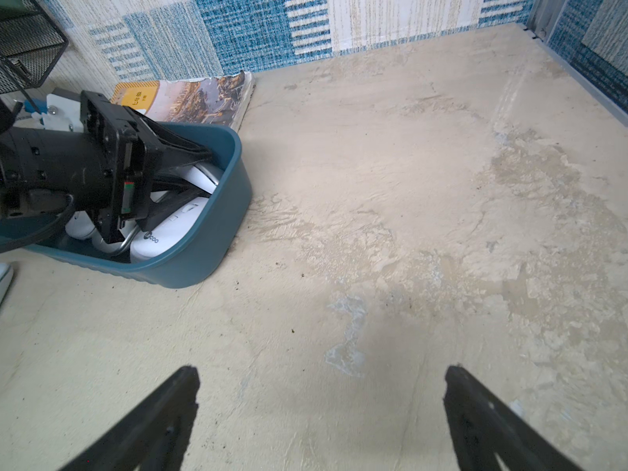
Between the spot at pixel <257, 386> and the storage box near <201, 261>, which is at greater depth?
the storage box near <201, 261>
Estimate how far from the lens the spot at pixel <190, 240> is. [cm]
~21.8 cm
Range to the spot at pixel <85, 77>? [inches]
~20.2 in
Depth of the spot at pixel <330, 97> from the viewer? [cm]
~39.9 cm
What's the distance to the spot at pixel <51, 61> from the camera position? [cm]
~43.5 cm
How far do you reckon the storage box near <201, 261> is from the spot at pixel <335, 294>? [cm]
~12.5 cm
